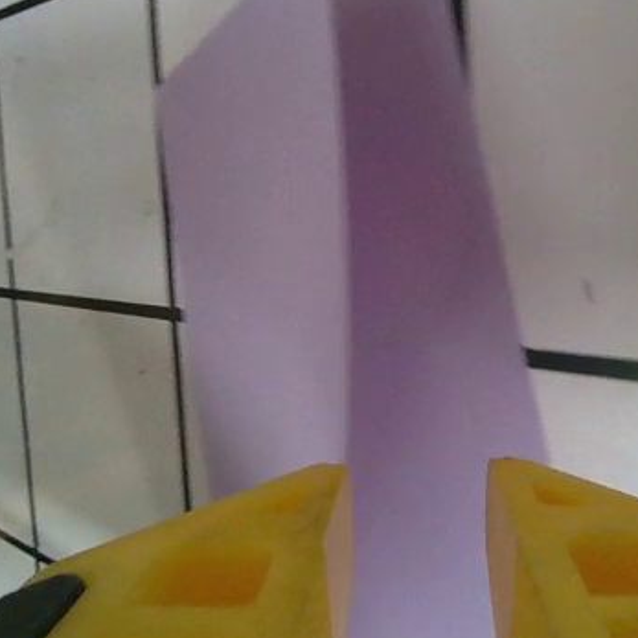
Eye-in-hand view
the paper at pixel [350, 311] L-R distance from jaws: Left: 1.3 centimeters
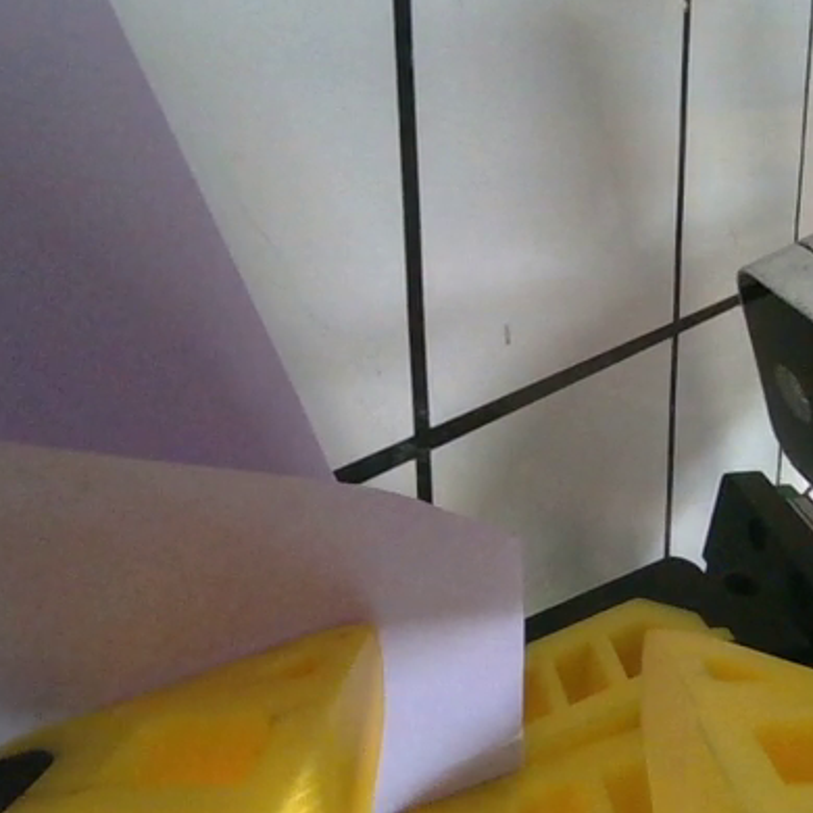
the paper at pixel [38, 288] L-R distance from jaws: Left: 4.8 centimeters
